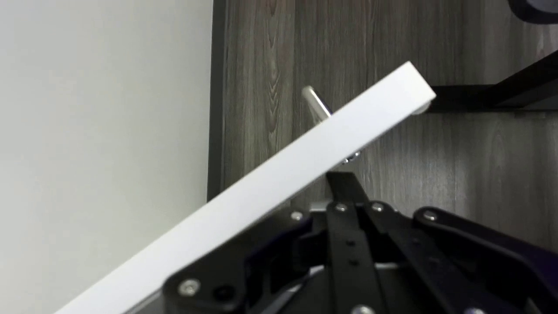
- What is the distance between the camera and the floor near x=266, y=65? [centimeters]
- 96.2 centimeters.
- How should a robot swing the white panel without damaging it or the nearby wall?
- Move it slowly and gently, stopping before its edge hits the wall.
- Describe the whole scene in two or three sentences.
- A white panel with a metal handle runs diagonally across the view, above a grey wood-look floor. A plain pale wall with a dark strip along its base is on the left. Black gripper parts with silver screws fill the bottom, and dark furniture-like parts show at the right.
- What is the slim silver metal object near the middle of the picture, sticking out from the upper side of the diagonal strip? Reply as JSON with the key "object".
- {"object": "handle"}
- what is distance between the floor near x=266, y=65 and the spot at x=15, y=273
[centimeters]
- 76.9 centimeters.
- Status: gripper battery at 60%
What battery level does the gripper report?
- The gripper's battery is at 60%.
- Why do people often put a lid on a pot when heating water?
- A lid traps heat and steam, so the water boils sooner.
